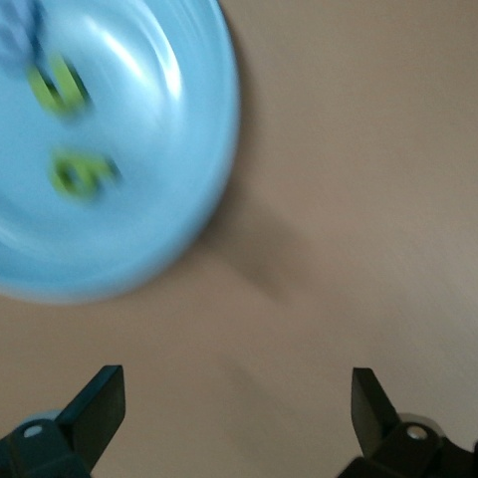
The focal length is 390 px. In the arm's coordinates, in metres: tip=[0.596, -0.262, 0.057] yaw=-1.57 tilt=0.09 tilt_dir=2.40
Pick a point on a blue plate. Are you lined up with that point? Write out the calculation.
Blue plate: pixel (153, 60)
Going straight down, the gripper lands at: (250, 333)
Offset right in the picture ≈ -0.045 m
Offset up in the picture ≈ 0.149 m
Picture right, in the arm's axes = (cos(yaw), sin(yaw)) = (cos(-1.57), sin(-1.57)) = (0.001, -1.000)
Picture up, in the arm's axes = (-sin(yaw), cos(yaw)) = (1.000, 0.001)
Move = offset right * picture right + offset up * picture up = -0.045 * (0.001, -1.000) + 0.149 * (1.000, 0.001) = (0.149, 0.045) m
Goal = tip + move = (0.596, -0.262) + (0.149, 0.045) = (0.745, -0.217) m
Distance to move = sqrt(0.149^2 + 0.045^2) = 0.156 m
Lined up (within 0.02 m)? 0.156 >= 0.02, so no
